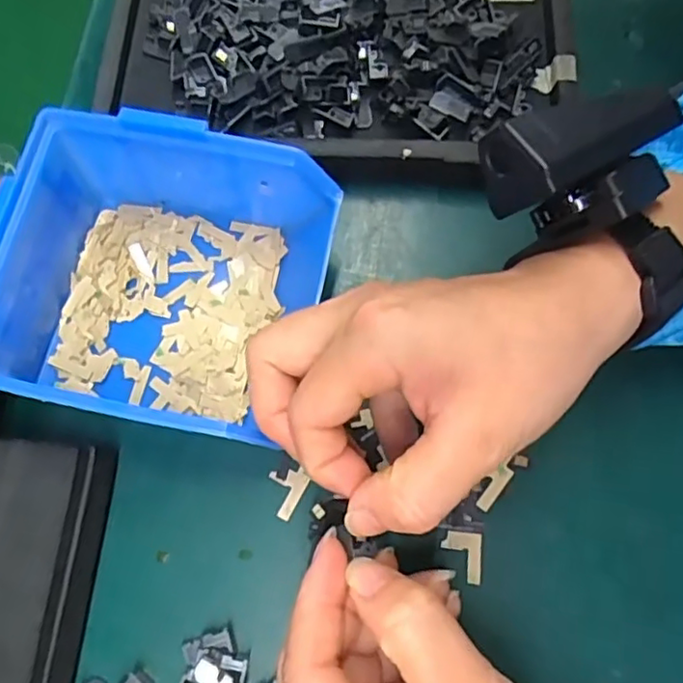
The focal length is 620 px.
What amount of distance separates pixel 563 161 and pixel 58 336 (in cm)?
23.4

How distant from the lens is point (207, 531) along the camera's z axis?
10.74 inches

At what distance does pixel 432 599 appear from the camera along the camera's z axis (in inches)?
7.13

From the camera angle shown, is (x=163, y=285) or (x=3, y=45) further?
(x=3, y=45)

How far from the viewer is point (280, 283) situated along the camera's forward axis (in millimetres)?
297

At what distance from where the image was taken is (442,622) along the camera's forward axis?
17.8 centimetres

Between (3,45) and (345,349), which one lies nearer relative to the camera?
(345,349)

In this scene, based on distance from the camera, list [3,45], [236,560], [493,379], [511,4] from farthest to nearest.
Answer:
1. [3,45]
2. [511,4]
3. [236,560]
4. [493,379]

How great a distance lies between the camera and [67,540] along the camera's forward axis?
24.2cm

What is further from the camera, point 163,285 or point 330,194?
point 163,285

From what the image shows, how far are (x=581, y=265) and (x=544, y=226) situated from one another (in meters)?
0.021

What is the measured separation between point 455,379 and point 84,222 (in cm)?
21.3

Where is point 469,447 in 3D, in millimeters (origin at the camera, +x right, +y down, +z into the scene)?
(39, 32, 189)

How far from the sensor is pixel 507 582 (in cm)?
26.7

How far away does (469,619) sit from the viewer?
0.262m

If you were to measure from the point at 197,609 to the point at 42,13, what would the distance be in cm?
41.6

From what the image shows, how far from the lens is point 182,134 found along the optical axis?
255mm

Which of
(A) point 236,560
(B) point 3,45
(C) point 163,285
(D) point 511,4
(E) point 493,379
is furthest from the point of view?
(B) point 3,45

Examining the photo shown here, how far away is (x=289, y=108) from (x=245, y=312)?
10.9 cm

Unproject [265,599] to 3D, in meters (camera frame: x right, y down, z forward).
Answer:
(-0.033, 0.111, 0.268)

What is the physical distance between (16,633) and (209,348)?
0.134 meters

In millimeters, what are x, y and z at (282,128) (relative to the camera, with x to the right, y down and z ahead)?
(-30, -109, 311)

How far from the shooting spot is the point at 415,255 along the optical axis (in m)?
0.310
